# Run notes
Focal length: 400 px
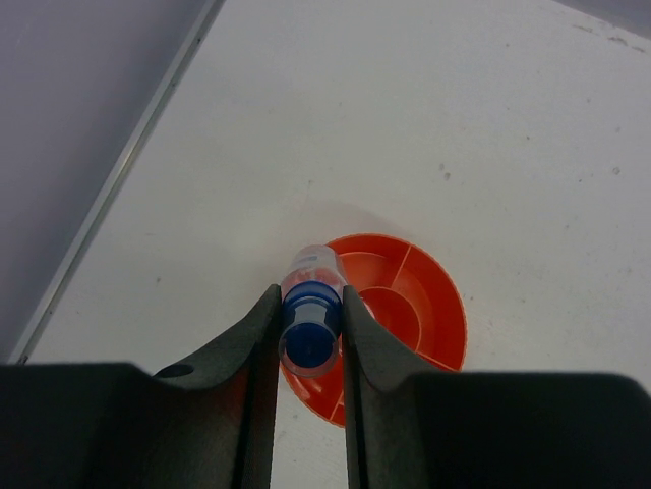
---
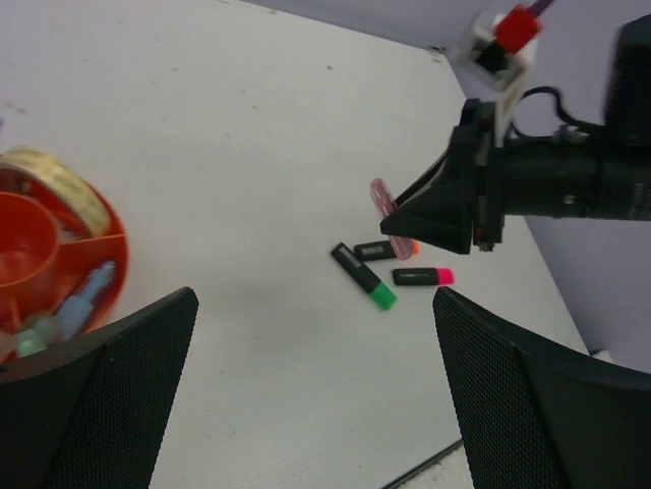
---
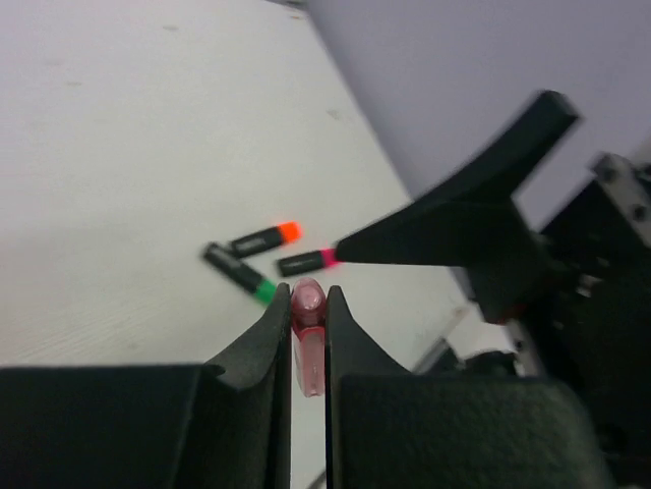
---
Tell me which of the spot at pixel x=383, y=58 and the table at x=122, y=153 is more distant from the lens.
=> the spot at pixel x=383, y=58
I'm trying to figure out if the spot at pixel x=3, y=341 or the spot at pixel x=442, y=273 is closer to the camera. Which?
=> the spot at pixel x=3, y=341
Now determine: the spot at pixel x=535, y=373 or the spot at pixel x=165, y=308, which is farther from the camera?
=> the spot at pixel x=165, y=308
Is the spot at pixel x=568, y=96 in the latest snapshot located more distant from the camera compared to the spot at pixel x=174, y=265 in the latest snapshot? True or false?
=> true
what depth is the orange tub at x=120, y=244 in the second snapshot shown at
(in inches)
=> 12 in
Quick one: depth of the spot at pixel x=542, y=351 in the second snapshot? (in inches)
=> 3 in
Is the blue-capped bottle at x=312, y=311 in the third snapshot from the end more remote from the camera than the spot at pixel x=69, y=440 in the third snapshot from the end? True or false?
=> true
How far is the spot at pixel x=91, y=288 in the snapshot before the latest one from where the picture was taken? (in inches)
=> 12 in
